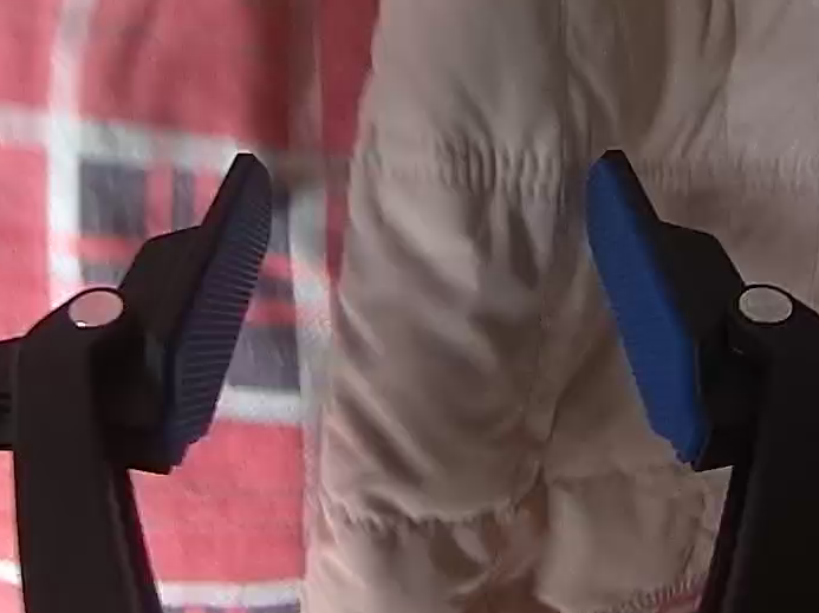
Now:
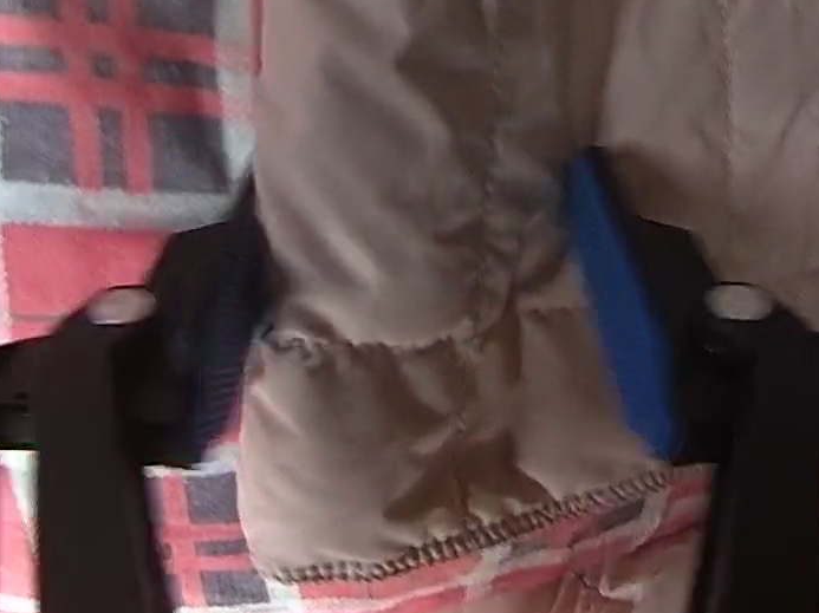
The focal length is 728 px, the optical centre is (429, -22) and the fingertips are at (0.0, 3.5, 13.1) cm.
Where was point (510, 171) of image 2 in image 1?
[549, 382]
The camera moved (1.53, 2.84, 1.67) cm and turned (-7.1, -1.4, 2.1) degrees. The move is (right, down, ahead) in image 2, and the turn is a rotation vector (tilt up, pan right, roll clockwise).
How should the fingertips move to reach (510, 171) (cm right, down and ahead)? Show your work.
Same point in image 1: (549, 382)
Lens distortion: too large to triangulate
Depth ≈ 11.2 cm
Right of the camera = (x − centre x) × depth / focal length = (510 − 429) × 11.2 / 728 = 1.2 cm
Down from the camera = (y − centre y) × depth / focal length = (171 − (-22)) × 11.2 / 728 = 3.0 cm
From the fingertips = (right, down, depth) − fingertips = (1.2, 3.0, 11.2) − (0.0, 3.5, 13.1) = (1.2, -0.5, -1.9) cm
Between the fingers? yes
